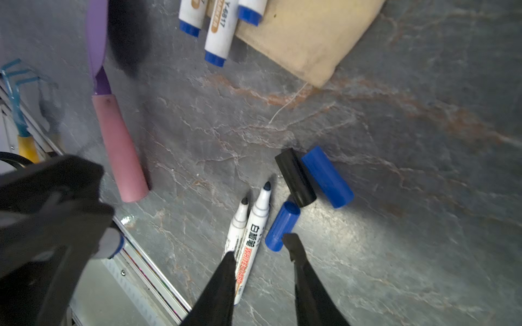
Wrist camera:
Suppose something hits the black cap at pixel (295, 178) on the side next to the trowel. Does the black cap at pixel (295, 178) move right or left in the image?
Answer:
right
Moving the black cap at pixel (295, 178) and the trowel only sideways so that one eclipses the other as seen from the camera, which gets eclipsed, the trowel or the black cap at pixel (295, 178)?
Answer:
the trowel
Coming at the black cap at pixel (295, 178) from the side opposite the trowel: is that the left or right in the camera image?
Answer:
right
